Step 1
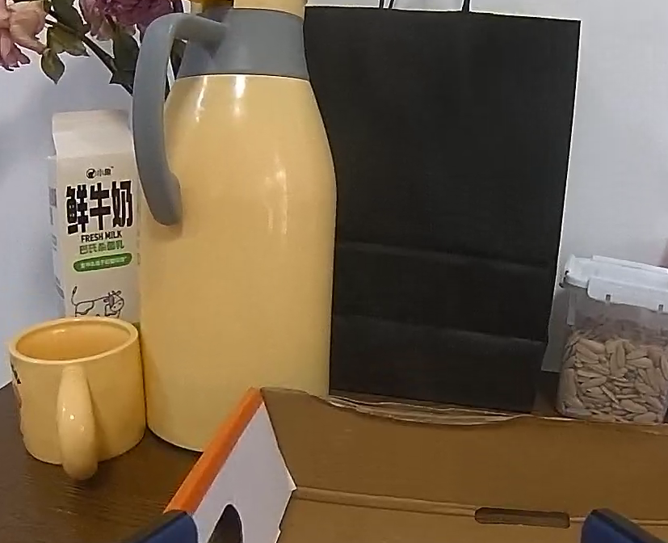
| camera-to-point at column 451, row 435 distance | 32.2 centimetres |
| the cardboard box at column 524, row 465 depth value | 31.9 centimetres |
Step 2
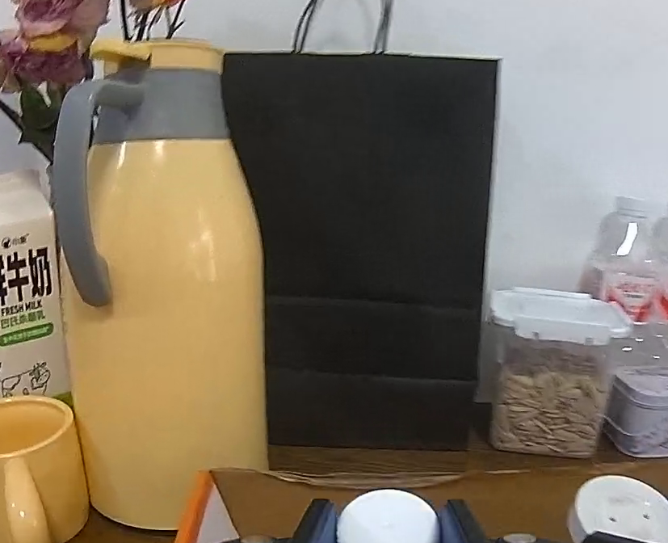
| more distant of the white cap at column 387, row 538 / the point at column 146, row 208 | The point at column 146, row 208 |
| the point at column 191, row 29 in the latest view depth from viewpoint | 55.6 centimetres |
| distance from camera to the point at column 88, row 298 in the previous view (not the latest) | 48.1 centimetres |
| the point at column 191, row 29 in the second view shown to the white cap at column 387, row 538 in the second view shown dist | 54.7 centimetres |
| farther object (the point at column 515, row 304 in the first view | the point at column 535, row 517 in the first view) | The point at column 515, row 304 in the first view |
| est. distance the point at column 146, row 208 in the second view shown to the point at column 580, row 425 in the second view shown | 37.9 centimetres |
